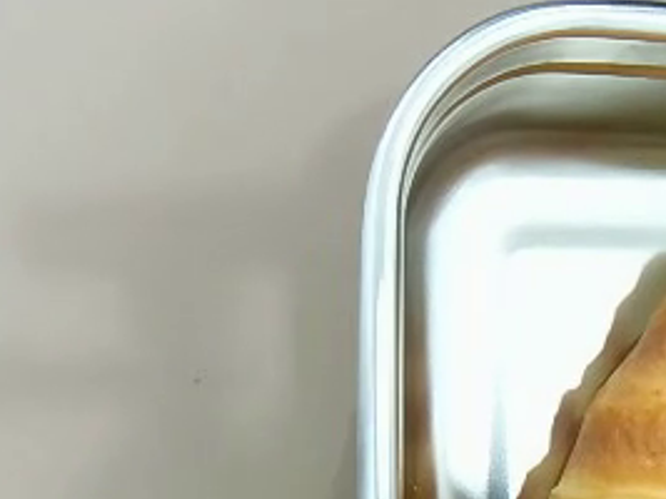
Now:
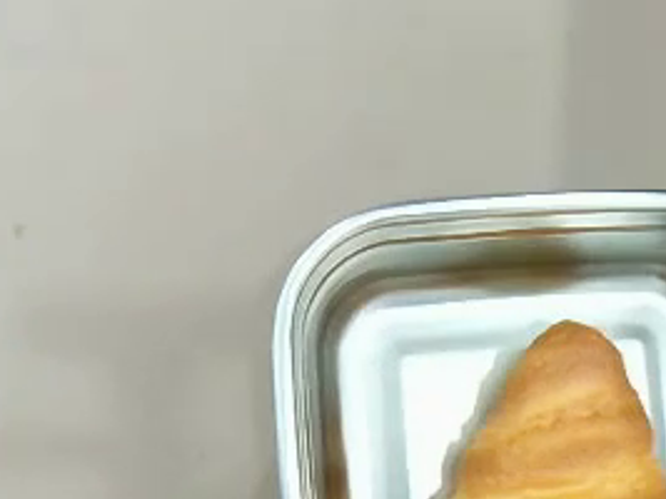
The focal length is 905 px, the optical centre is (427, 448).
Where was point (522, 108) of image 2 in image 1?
out of view
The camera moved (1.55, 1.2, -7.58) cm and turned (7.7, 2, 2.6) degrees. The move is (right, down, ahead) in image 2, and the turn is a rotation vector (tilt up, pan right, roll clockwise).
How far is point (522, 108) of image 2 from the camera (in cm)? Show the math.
Same point in image 1: out of view, so can't triangulate
Estimated depth ≈ 24.8 cm
